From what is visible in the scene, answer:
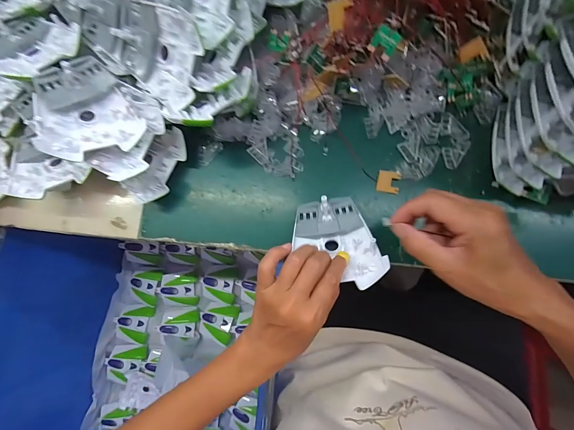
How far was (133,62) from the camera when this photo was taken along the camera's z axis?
0.339m

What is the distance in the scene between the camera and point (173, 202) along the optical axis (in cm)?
38.3

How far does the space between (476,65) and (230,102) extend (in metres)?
0.281

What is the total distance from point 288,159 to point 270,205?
6.5 cm

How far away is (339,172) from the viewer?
36.8 centimetres

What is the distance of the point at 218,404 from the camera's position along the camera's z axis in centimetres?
28.3

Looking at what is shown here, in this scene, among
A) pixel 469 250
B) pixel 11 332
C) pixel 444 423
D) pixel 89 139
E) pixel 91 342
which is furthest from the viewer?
pixel 91 342

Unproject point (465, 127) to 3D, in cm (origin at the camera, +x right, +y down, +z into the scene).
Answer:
(21.9, -10.8, 35.2)

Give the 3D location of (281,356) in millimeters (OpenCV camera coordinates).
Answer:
(-6, 139, 284)

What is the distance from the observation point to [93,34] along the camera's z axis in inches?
13.43

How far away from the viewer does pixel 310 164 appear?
1.223 feet

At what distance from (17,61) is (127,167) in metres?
0.184

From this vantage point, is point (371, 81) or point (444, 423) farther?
point (371, 81)

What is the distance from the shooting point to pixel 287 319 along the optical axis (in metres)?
0.259

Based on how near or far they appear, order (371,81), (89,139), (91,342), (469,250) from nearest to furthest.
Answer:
(469,250), (89,139), (371,81), (91,342)

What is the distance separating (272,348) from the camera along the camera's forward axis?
282 millimetres

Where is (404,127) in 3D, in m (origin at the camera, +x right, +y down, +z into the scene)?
(0.145, -0.108, 0.355)

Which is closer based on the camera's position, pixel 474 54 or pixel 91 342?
pixel 474 54

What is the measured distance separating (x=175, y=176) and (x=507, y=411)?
532mm

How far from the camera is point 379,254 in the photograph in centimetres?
30.3

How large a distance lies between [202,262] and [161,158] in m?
0.418

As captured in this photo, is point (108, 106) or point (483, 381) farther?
point (483, 381)

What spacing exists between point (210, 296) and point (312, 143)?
0.522 meters
